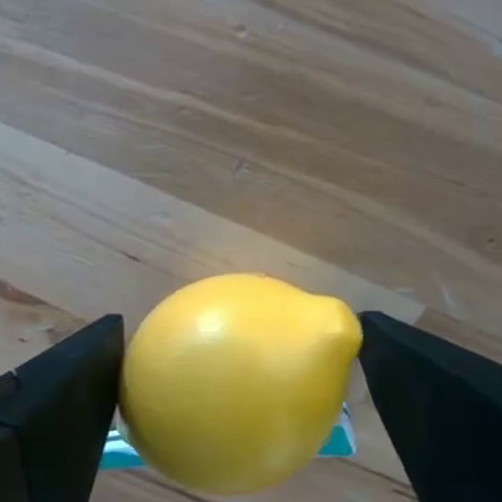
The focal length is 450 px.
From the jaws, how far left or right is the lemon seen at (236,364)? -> Left by 0.005 m
